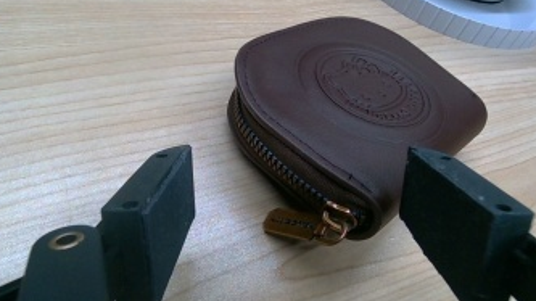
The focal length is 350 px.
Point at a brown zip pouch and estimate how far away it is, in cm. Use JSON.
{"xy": [345, 97], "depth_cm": 13.3}
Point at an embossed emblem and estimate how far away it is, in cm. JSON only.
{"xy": [364, 81], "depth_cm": 14.3}
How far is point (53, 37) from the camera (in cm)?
16.4
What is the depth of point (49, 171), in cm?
12.3
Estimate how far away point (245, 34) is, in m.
0.196
